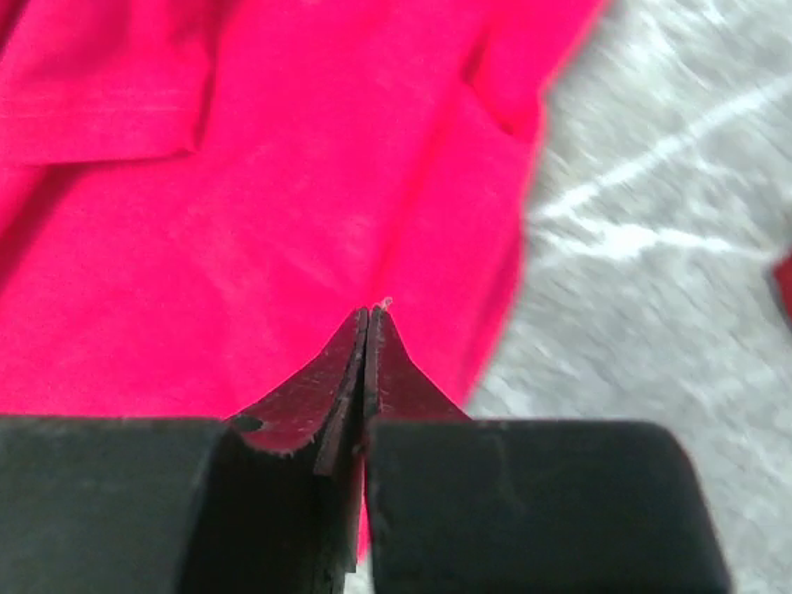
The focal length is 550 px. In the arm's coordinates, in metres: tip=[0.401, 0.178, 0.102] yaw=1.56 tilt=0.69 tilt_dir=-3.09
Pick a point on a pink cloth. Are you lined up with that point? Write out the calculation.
Pink cloth: at (220, 135)
Spot straight below the gripper: (388, 267)
Offset right in the image ≈ -0.069 m
Offset up in the image ≈ 0.052 m
Image right, in the arm's axes = (cos(yaw), sin(yaw)) = (cos(1.56), sin(1.56)) = (0.011, 1.000)
Image up, in the arm's axes = (-sin(yaw), cos(yaw)) = (-1.000, 0.011)
Move = offset right × image right + offset up × image up = -0.069 × (0.011, 1.000) + 0.052 × (-1.000, 0.011) = (-0.053, -0.068) m
Target = tip + move = (0.401, 0.178) + (-0.053, -0.068) = (0.348, 0.110) m
Distance to move = √((-0.053)² + (-0.068)²) = 0.086 m
Lined up (within 0.02 m)? 0.086 ≥ 0.02, so no
